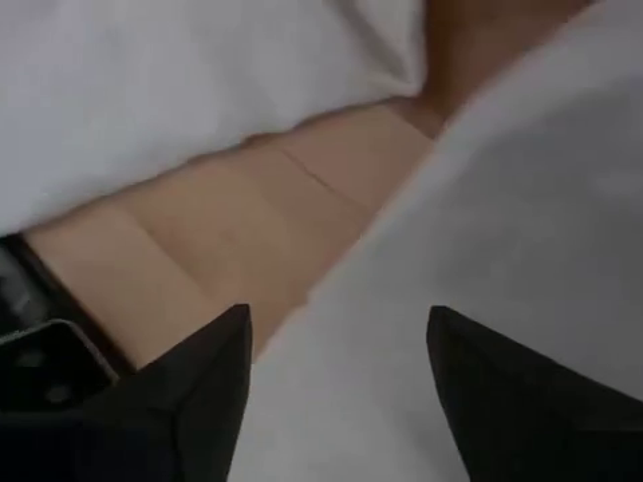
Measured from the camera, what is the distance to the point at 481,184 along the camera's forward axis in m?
0.116

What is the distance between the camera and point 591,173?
4.16 inches

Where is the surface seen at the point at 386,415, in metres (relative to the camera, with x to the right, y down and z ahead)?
(0.020, 0.055, 0.137)

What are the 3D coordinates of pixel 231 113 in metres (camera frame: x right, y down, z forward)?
(-0.031, -0.043, 0.145)

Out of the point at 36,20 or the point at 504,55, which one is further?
the point at 36,20

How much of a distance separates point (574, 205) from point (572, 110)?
0.074 ft

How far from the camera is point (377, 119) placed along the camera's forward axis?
4.92 inches

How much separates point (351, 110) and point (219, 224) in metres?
0.062

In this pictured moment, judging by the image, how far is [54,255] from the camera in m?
0.197

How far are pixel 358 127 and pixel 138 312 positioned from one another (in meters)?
0.120

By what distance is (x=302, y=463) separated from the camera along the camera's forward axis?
154 mm

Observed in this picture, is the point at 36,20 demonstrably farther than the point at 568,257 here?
Yes

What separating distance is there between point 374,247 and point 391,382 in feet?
0.139

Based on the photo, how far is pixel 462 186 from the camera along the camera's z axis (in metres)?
0.118

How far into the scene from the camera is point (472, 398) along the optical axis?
0.274 ft

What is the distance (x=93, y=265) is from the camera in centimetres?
18.6

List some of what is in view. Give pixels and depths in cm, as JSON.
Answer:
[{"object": "cloth", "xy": [565, 201], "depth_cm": 10.9}]
